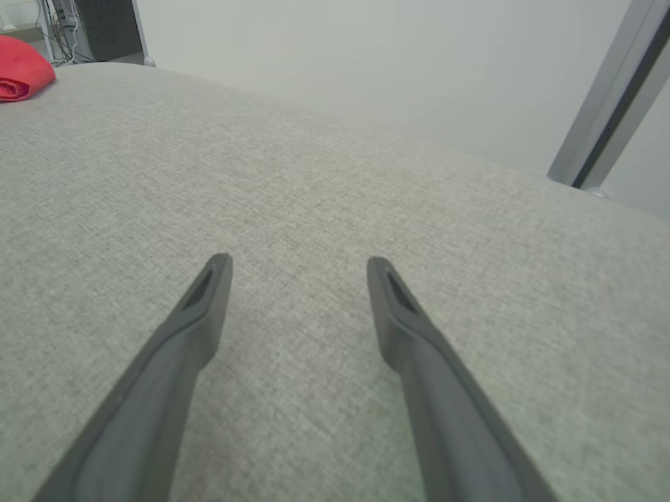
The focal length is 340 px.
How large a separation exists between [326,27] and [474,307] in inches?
22.87

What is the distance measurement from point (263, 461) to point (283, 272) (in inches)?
2.49

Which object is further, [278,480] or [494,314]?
[494,314]

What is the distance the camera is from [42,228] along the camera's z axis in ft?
0.440

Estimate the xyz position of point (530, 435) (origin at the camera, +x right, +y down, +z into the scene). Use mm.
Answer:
(50, 47, 90)

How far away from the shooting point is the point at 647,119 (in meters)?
0.407

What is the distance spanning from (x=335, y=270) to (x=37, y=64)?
0.383 m

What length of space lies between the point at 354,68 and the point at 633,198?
16.99 inches

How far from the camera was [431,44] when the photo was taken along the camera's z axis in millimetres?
479

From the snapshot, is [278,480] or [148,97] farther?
[148,97]

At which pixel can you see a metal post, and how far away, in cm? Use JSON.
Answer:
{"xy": [620, 91], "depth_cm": 40.6}

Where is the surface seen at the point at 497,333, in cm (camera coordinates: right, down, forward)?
(5.2, 2.7, 11.5)

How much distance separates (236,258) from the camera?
0.129 meters

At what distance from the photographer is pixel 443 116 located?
20.45 inches

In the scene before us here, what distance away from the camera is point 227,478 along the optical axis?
75 mm

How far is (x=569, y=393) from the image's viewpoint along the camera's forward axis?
101 millimetres

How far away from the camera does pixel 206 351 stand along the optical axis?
0.263ft

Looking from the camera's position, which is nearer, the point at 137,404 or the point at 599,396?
the point at 137,404
